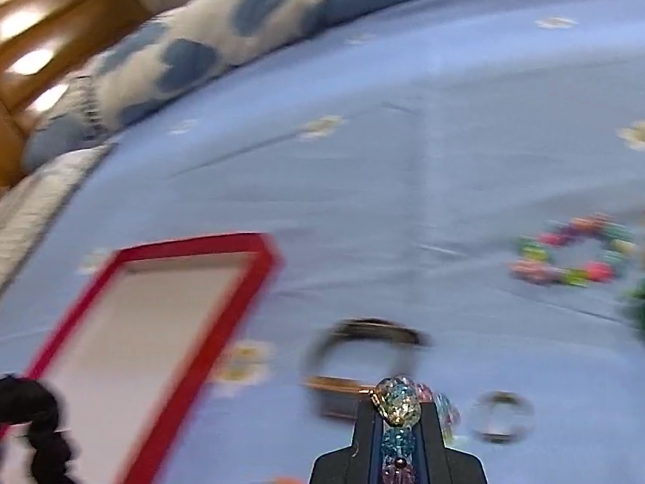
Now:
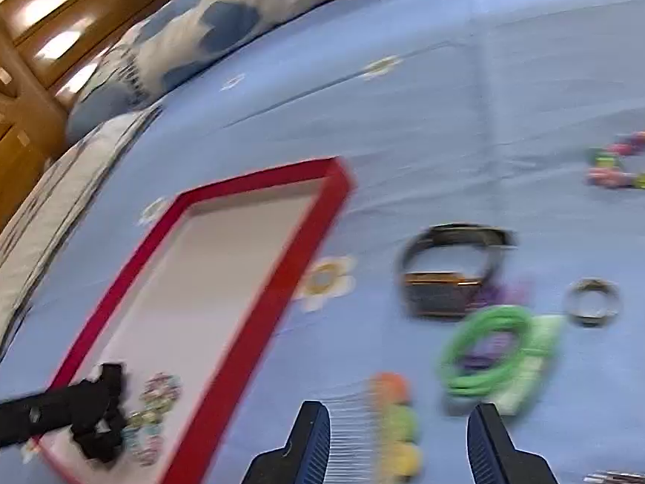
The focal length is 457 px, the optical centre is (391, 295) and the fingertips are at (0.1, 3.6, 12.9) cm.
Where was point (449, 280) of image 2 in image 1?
[349, 389]
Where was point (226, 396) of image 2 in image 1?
[142, 475]
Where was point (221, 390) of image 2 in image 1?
[138, 468]
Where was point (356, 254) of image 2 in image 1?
[272, 341]
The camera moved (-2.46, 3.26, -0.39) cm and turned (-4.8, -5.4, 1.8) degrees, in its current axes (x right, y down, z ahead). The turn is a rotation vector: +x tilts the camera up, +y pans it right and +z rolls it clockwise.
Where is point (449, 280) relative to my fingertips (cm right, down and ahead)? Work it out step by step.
In image 1: (349, 389)
Lens distortion: small
Corrected for the turn = (349, 389) rotated by (4.8, 5.4, -1.8) degrees = (395, 350)
Disparity in y = 350 - 280 = 70 px
Pixels from centre = 350 - 295 = 55 px
Depth = (focal length × move down - pixels from centre × move ahead) / disparity = (457 × 3.26 - 55 × (-0.39)) / 70 = (1489.82 - (-21.45)) / 70 = 1511.27 / 70 = 21.6 cm
Right of the camera = (x - centre x) × depth / focal length = (449 - 391) × 21.6 / 457 = 2.7 cm
Down from the camera = (y - centre y) × depth / focal length = (280 - 295) × 21.6 / 457 = -0.7 cm
Offset = (right, down, depth) - fingertips = (2.7, -0.7, 21.6) - (0.1, 3.6, 12.9) = (2.6, -4.3, 8.7) cm
Between the fingers? no
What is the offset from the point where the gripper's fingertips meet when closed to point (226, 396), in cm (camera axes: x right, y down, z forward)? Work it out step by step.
In image 1: (142, 475)
Lens distortion: too large to triangulate
Depth by eye ≈ 23.8 cm
Right of the camera ≈ -9.2 cm
Down from the camera ≈ 5.6 cm
Offset = (right, down, depth) - fingertips = (-9.2, 5.6, 23.8) - (0.1, 3.6, 12.9) = (-9.3, 2.0, 10.9) cm
Between the fingers? no
